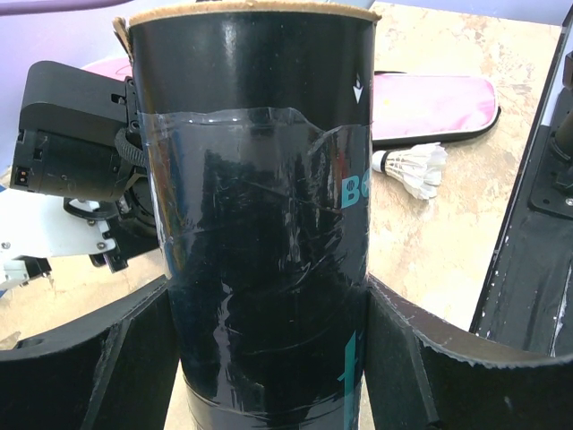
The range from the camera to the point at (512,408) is 49 mm.
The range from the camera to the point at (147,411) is 101 mm.
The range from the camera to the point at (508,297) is 344 mm.
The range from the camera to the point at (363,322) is 114 mm.
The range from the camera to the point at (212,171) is 78 mm.
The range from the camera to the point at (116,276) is 432 mm.
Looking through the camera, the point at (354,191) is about 92 mm away.
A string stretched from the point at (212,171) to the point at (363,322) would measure 70 mm.
